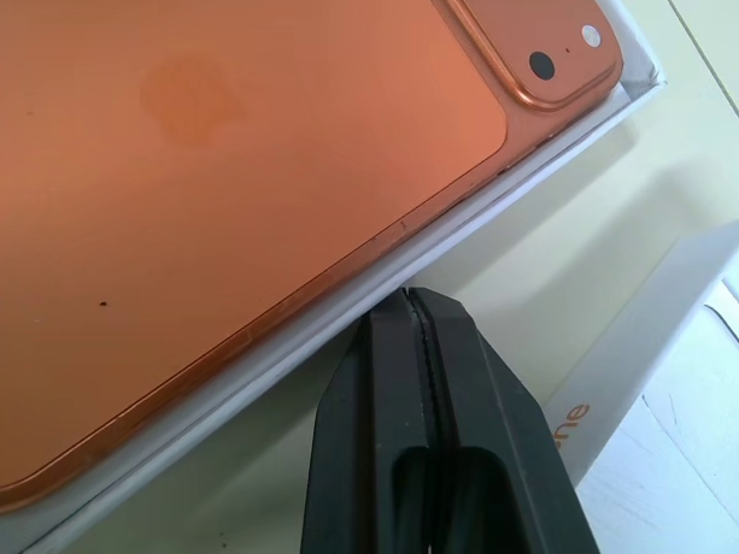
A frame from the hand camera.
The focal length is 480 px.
Operator: How far back from the lens is the spot at pixel 286,143?
Robot: 8.0 centimeters
Operator: How far into the scene is the spot at pixel 547,154, counting from the camera?
Robot: 10.1 centimeters
Operator: Where along the depth axis is the spot at pixel 281,82, counting from the camera?
Robot: 8.2 centimeters
Operator: If you measured from the camera, would the spot at pixel 250,78 or the spot at pixel 644,194 be closer?
Robot: the spot at pixel 250,78
Operator: I want to know how far the spot at pixel 605,412 is from the camera.
Robot: 9.3 centimeters
Operator: Depth estimate for the spot at pixel 418,136, please.
Robot: 8.8 centimeters
